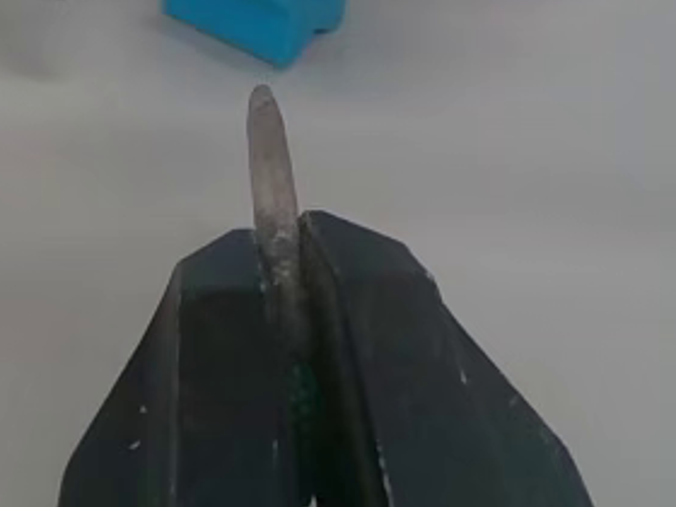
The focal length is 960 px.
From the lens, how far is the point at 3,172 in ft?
0.459

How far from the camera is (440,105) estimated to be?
172 millimetres

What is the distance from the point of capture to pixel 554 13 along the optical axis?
20.3 cm

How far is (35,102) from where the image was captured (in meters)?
0.153

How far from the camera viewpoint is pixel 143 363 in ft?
0.251

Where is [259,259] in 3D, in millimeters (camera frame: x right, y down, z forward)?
(-7, 0, 88)

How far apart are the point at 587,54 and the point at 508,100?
27mm

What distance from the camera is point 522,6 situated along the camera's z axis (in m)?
0.204

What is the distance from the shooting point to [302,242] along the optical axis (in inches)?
3.67

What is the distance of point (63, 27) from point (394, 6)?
0.068m

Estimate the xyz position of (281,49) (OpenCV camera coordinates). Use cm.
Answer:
(-1.0, -3.6, 16.8)

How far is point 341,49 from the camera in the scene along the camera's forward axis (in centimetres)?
18.0

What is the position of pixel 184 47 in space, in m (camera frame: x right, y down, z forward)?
(-0.028, -0.038, 0.172)

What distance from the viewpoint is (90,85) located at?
0.159m

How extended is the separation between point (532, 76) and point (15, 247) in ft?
0.339
